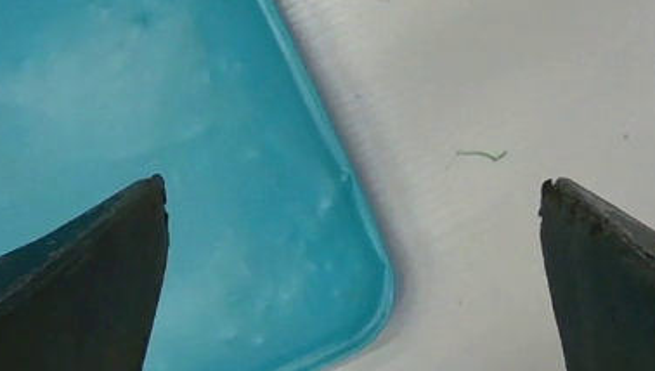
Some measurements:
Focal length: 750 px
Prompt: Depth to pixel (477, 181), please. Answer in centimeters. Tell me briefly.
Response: Looks like 25.5 cm.

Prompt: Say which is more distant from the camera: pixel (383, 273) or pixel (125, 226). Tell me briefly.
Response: I think pixel (383, 273).

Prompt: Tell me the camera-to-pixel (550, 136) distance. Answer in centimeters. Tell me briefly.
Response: It's roughly 25.1 cm from the lens.

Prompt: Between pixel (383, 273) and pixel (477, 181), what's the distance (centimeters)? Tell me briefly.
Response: My estimate is 4.4 cm.

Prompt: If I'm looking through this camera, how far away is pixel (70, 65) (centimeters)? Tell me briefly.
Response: Looks like 26.9 cm.

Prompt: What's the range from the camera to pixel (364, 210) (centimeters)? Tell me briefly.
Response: Estimated at 25.4 cm.

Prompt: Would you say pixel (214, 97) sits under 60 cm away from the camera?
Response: yes

